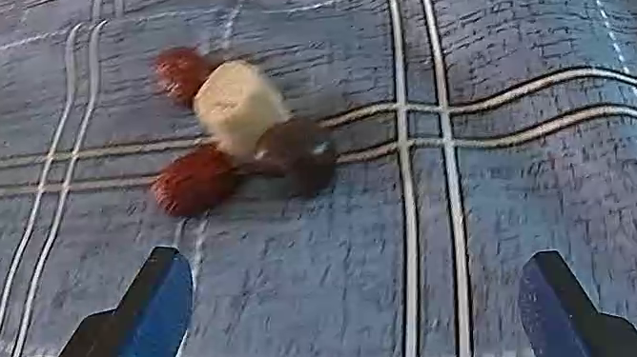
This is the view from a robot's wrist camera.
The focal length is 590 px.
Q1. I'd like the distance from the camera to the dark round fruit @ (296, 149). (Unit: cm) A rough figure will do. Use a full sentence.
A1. From where the picture was taken, the dark round fruit @ (296, 149) is about 18 cm away.

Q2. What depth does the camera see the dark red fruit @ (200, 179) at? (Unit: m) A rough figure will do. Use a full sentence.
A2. In this image, the depth of the dark red fruit @ (200, 179) is roughly 0.19 m.

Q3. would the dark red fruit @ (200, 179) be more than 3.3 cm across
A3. No.

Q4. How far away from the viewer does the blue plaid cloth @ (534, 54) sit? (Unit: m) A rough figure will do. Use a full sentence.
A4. The blue plaid cloth @ (534, 54) appears at a camera distance of 0.20 m.

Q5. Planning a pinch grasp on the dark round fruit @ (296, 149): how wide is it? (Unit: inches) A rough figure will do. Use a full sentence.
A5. The span of the dark round fruit @ (296, 149) from edge to edge is 1 in.

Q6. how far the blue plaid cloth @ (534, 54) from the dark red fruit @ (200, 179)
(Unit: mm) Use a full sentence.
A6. Going straight from the blue plaid cloth @ (534, 54) to the dark red fruit @ (200, 179) covers 122 mm.

